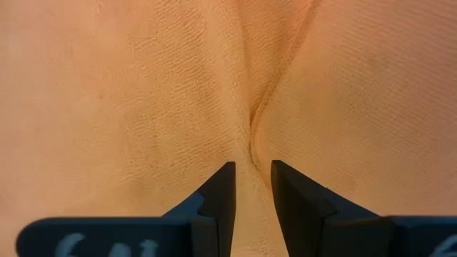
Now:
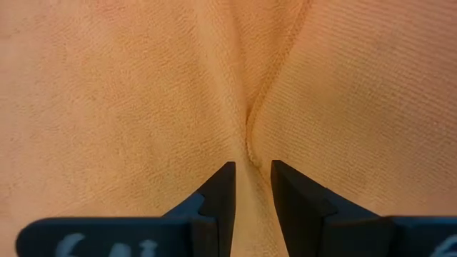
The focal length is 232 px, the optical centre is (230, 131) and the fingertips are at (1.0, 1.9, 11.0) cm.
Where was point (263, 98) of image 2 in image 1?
[266, 104]
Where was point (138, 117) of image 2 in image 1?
[144, 117]
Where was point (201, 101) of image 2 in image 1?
[206, 104]
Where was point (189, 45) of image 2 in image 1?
[197, 50]
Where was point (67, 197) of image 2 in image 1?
[71, 194]
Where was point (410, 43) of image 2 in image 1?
[403, 62]
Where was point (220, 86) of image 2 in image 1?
[226, 92]
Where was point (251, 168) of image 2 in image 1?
[252, 171]
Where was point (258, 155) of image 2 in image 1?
[259, 156]
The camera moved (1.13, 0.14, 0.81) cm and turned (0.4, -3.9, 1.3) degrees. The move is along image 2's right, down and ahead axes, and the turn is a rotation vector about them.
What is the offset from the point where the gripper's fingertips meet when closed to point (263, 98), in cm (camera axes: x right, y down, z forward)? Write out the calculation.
In image 1: (266, 104)
Lens distortion: small
With the camera's turn undone = (266, 104) rotated by (-0.4, 3.9, -1.3) degrees = (282, 104)
Parallax in x = 282 − 263 = 19 px
Pixels from centre = 282 − 230 = 52 px
Depth = (focal length × move right − pixels from centre × move ahead) / parallax = (232 × 1.13 − 52 × 0.81) / 19 = (262.16 − 42.12) / 19 = 220.04 / 19 = 11.6 cm
Right of the camera = (x − centre x) × depth / focal length = (263 − 230) × 11.6 / 232 = 1.7 cm
Down from the camera = (y − centre y) × depth / focal length = (98 − 131) × 11.6 / 232 = -1.7 cm
From the fingertips = (right, down, depth) − fingertips = (1.7, -1.7, 11.6) − (1.0, 1.9, 11.0) = (0.7, -3.6, 0.6) cm
Between the fingers? no
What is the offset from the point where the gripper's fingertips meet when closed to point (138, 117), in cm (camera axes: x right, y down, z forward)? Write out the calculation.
In image 1: (144, 117)
Lens distortion: small
With the camera's turn undone = (144, 117) rotated by (-0.4, 3.9, -1.3) degrees = (161, 121)
Parallax in x = 161 − 138 = 23 px
Pixels from centre = 161 − 230 = -69 px
Depth = (focal length × move right − pixels from centre × move ahead) / parallax = (232 × 1.13 − (-69) × 0.81) / 23 = (262.16 − (-55.89)) / 23 = 318.05 / 23 = 13.8 cm
Right of the camera = (x − centre x) × depth / focal length = (138 − 230) × 13.8 / 232 = -5.5 cm
Down from the camera = (y − centre y) × depth / focal length = (117 − 131) × 13.8 / 232 = -0.8 cm
From the fingertips = (right, down, depth) − fingertips = (-5.5, -0.8, 13.8) − (1.0, 1.9, 11.0) = (-6.5, -2.7, 2.8) cm
Between the fingers? no
